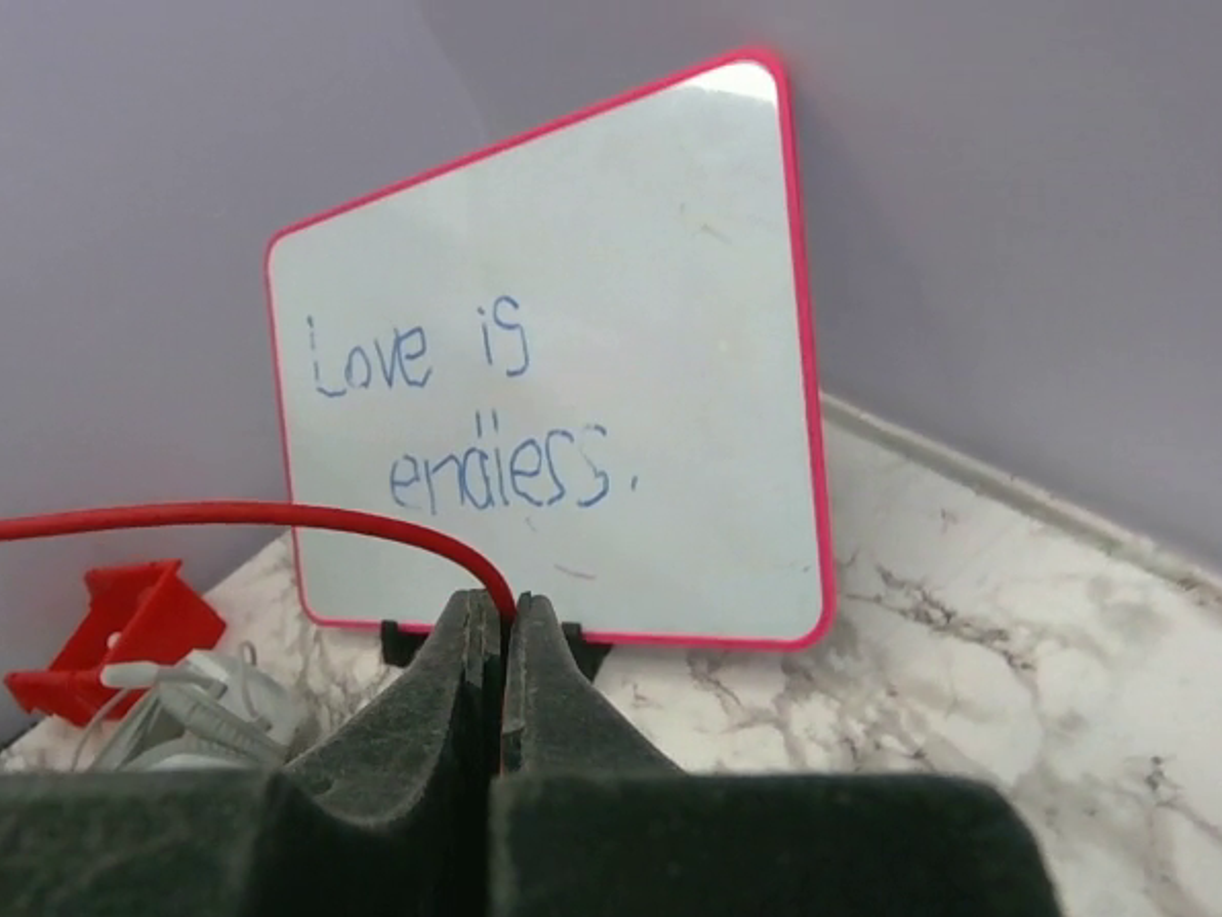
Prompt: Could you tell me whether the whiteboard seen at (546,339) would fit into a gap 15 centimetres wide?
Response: no

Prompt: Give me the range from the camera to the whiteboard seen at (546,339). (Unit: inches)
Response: 20.7 inches

